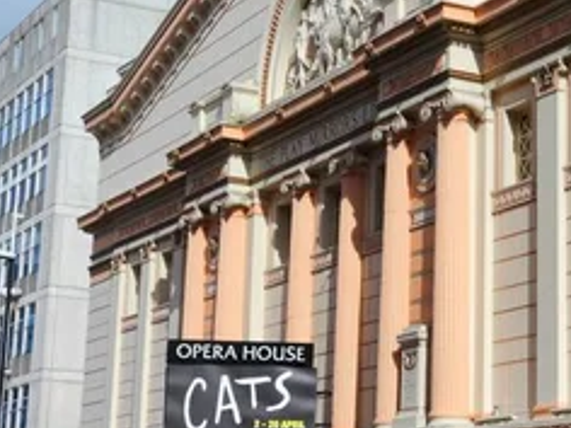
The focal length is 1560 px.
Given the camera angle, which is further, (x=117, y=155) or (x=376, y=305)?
(x=117, y=155)

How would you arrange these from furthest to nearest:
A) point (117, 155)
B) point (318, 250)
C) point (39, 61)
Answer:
point (39, 61), point (117, 155), point (318, 250)

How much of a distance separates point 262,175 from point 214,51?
5.88 m

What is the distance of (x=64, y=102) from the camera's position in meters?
64.3

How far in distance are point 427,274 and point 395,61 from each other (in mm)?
4202

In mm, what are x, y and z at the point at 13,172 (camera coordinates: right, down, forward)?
(-11867, -1831, 69994)

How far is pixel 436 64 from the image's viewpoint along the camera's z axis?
2774 cm

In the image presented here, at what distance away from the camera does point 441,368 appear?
87.0 ft

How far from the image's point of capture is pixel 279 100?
34557mm

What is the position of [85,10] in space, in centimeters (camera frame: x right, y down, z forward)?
(-819, -839, 6520)

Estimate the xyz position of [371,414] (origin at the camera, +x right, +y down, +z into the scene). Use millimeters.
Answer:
(1619, 3776, 29527)

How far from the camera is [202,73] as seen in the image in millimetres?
40565

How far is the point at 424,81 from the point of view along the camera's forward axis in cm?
2813

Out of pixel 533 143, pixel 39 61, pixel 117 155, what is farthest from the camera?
pixel 39 61

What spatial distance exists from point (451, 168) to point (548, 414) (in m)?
4.99

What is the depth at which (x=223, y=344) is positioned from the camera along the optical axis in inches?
1180

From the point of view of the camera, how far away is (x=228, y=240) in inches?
1409

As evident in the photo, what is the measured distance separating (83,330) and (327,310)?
1253 inches

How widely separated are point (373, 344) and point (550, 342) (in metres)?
5.90

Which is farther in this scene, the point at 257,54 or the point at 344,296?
the point at 257,54

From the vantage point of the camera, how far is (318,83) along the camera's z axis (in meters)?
32.6

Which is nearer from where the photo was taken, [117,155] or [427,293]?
[427,293]

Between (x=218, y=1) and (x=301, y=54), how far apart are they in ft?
19.1
